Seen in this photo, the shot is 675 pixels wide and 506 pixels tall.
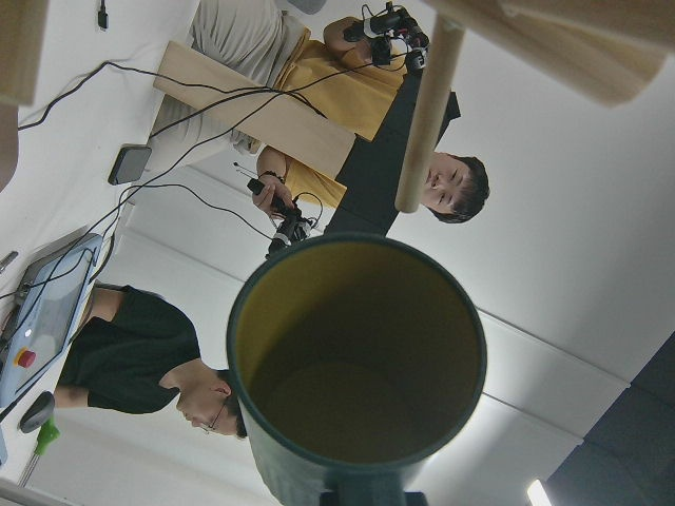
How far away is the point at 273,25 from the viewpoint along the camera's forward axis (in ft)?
4.223

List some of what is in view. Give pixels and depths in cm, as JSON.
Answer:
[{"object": "peg", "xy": [426, 104], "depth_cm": 15.8}]

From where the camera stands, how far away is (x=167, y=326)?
60.33 inches

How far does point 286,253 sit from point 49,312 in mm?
901

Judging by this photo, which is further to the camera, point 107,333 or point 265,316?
point 107,333

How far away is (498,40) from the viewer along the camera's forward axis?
13.3 centimetres

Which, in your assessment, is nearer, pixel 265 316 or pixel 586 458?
pixel 265 316

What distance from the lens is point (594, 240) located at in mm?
2462

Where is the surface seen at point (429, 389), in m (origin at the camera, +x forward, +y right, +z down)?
(0.168, 0.031, 0.046)

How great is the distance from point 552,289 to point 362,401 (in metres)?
2.612

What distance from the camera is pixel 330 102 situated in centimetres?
141.3

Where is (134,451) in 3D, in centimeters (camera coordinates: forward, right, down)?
(245.2, -101.9, 98.2)

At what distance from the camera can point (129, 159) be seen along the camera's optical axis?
0.975 meters

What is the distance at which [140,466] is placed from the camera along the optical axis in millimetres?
2463

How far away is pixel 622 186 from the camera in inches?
93.20

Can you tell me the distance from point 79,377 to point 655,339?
2.777 meters

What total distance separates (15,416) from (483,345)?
1222mm
